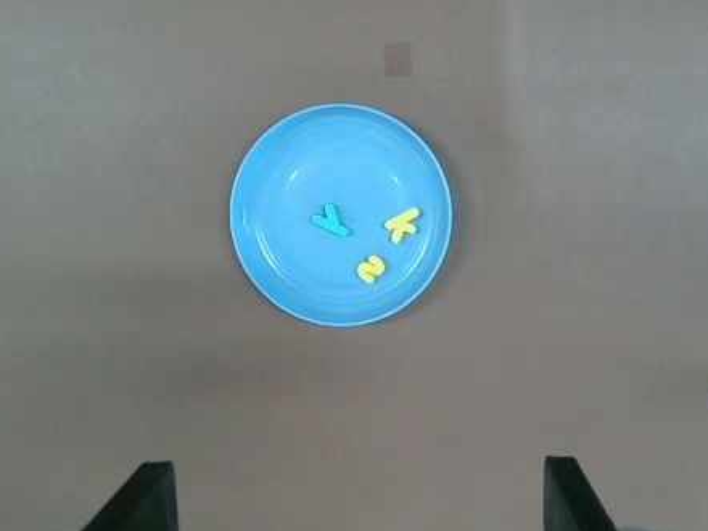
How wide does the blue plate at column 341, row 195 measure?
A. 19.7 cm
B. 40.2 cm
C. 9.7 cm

A

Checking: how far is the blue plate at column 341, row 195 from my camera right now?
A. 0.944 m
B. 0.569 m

B

